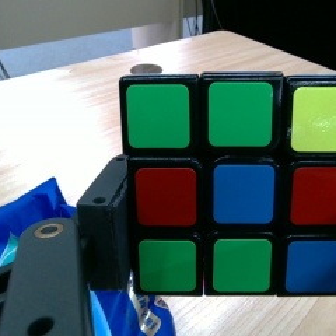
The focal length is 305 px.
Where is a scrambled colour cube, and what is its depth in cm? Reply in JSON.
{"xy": [241, 183], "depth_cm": 7.6}
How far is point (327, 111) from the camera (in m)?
0.074
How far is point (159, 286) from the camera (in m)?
0.083
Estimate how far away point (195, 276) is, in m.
0.082
